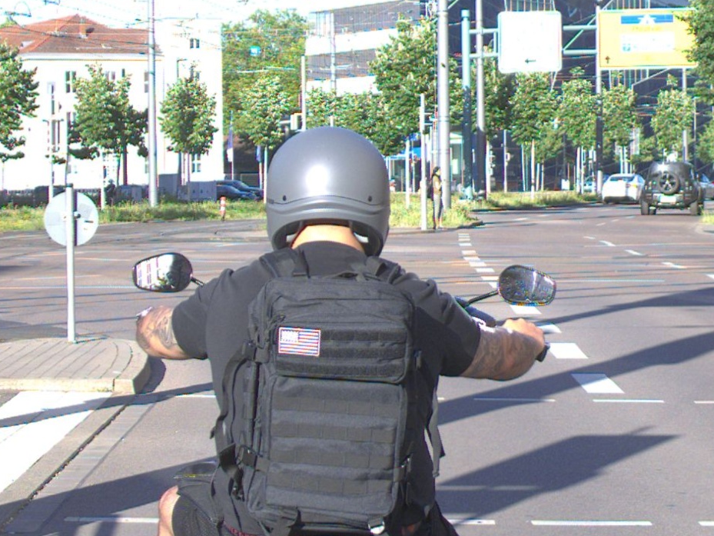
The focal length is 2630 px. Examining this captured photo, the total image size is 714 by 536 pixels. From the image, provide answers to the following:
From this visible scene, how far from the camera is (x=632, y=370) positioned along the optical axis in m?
19.6

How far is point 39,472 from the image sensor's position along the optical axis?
13.0 m

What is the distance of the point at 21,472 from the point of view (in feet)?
42.2

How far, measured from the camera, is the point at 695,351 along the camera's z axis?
829 inches

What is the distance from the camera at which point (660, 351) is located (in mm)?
21157

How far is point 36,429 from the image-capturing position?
49.2 feet

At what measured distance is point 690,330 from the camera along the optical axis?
78.3 ft

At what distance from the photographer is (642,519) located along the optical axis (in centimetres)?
1149
